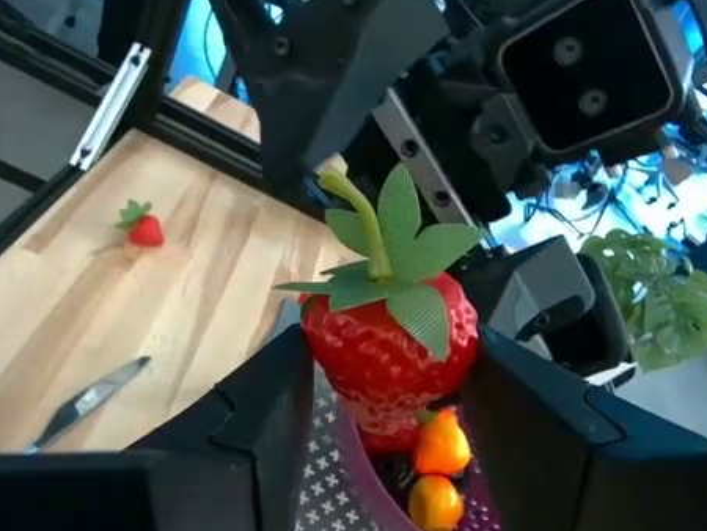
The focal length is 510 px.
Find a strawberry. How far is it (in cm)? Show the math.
Pixel: (387, 313)
Endpoints: (303, 308), (473, 310)
Apparent size = sqrt((473 - 303)**2 + (310 - 308)**2) = 170 px
Actual size ~ 3.1 cm
Distance from the camera = focal length * actual size / apparent size = 510 * 3.1 / 170 = 9.3 cm
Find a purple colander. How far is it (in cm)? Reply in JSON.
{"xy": [362, 479], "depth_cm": 24.6}
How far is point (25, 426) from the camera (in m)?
0.36
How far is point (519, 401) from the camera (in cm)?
7.6
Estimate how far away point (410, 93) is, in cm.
16.3
